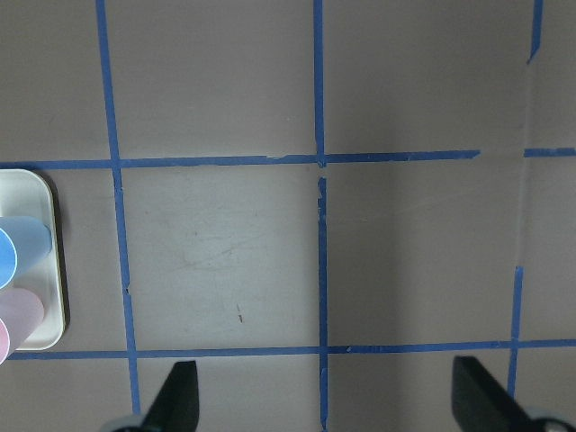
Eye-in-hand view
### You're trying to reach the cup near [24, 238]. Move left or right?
left

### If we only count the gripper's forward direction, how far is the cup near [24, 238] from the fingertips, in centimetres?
30.0 cm

